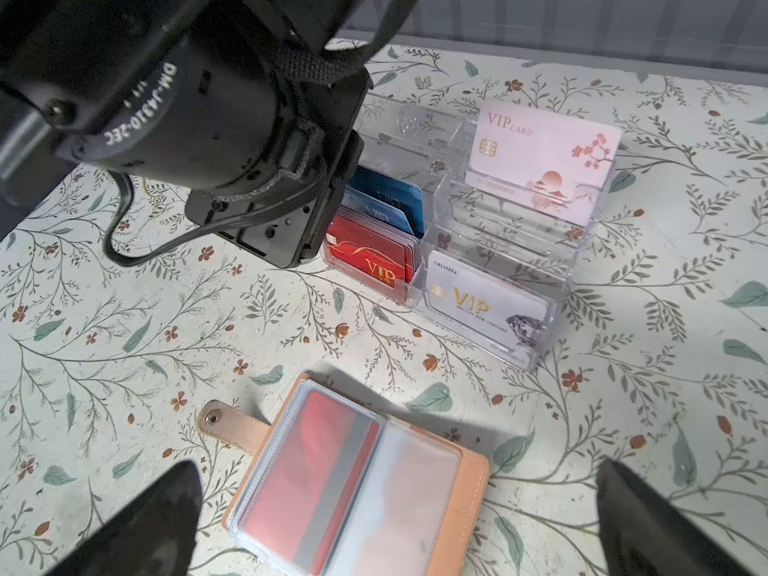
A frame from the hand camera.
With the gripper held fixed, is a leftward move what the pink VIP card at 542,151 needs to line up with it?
yes

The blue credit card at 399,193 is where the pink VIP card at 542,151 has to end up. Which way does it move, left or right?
left

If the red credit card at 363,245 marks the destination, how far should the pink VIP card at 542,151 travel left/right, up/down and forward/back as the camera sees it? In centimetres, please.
left: 11.8 / down: 5.4 / forward: 6.7

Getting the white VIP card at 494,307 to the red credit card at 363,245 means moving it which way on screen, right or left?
left

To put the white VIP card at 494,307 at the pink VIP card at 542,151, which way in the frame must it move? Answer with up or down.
up

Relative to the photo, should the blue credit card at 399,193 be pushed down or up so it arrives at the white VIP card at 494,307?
down

